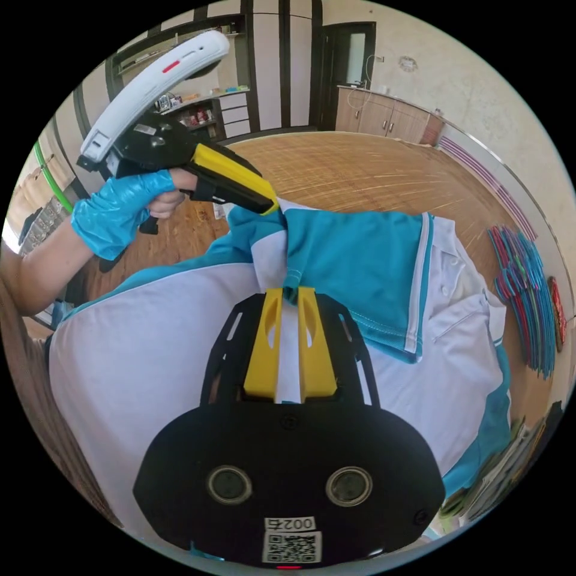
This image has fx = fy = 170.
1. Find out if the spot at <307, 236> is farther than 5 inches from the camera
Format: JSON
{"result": true}
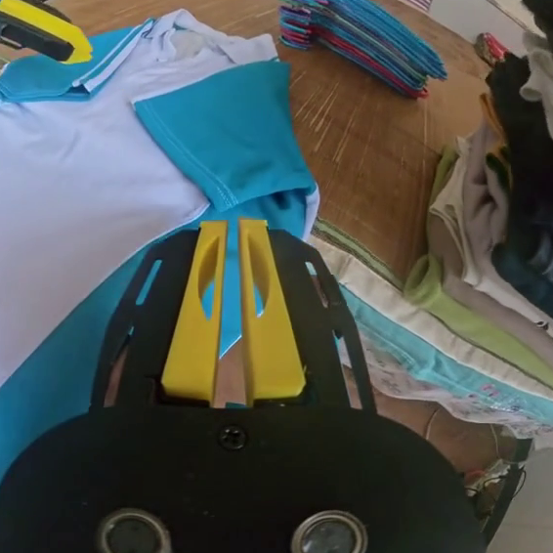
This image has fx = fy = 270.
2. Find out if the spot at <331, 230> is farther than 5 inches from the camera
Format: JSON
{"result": true}
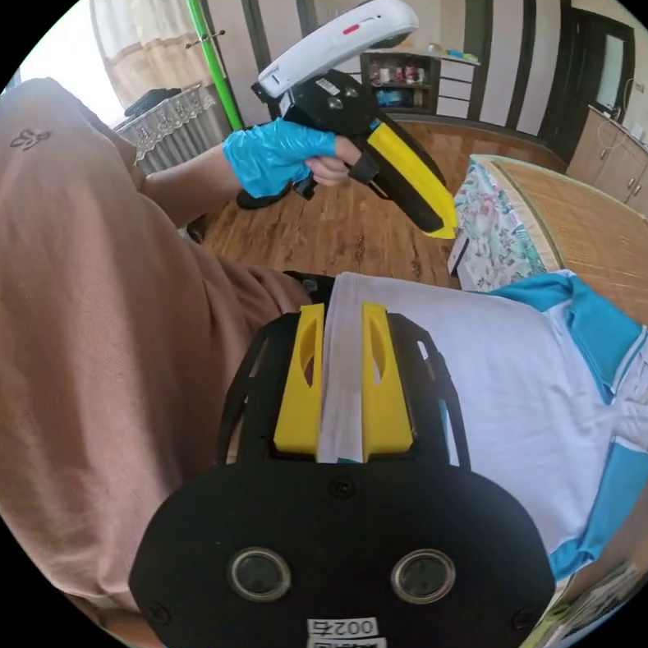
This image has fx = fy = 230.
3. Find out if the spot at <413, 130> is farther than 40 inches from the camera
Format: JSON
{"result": true}
